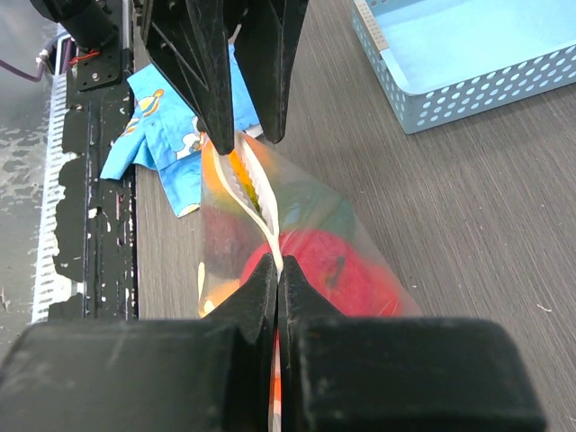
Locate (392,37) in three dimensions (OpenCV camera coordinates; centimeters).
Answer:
(14.3, -23.8, 45.6)

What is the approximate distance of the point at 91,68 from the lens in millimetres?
530

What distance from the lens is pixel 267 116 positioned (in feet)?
0.723

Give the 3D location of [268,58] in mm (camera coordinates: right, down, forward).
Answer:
(-8, -93, 202)

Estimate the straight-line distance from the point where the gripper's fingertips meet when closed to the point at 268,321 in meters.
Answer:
0.067

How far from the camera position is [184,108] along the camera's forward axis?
1.370ft

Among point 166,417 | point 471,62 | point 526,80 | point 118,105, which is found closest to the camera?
point 166,417

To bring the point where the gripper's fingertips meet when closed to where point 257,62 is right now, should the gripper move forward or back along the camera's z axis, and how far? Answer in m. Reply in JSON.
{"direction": "forward", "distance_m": 0.063}

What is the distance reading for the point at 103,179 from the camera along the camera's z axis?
1.511 ft

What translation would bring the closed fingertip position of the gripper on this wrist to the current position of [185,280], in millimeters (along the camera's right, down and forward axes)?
(-105, 49, 240)

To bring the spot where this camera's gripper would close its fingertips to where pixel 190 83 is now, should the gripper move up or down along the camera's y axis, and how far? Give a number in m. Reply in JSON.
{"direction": "up", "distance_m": 0.098}

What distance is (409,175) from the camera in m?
0.387

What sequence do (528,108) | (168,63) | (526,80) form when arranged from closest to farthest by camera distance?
(168,63) < (526,80) < (528,108)

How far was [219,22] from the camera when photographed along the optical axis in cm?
16.8

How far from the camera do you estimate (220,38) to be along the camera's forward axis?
173 millimetres

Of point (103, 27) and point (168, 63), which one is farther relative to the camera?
point (103, 27)

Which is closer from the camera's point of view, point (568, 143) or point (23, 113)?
point (568, 143)

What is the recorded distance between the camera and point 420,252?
1.164 ft

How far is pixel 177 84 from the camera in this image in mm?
208

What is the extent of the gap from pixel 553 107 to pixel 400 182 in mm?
187

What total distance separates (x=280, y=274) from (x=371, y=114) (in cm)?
35.2

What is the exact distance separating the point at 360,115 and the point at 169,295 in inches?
11.97

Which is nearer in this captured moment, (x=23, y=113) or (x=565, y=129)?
(x=565, y=129)

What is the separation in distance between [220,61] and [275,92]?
0.039 m

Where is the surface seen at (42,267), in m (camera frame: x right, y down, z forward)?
(-0.293, 0.058, 0.426)

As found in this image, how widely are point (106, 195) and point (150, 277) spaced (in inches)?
5.25
